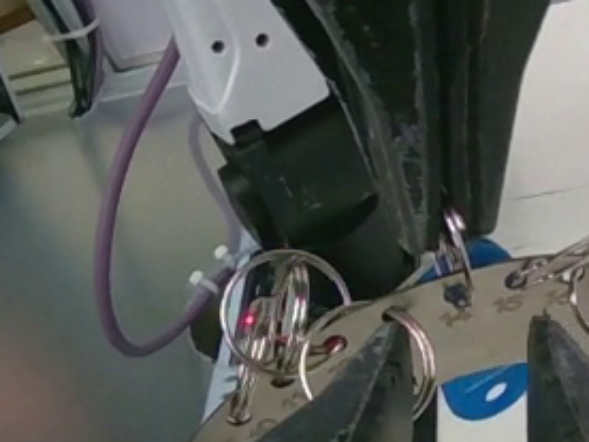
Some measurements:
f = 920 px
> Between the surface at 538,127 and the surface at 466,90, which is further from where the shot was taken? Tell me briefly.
the surface at 538,127
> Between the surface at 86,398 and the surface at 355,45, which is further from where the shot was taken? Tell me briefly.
the surface at 86,398
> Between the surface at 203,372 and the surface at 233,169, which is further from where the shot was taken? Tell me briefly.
the surface at 203,372
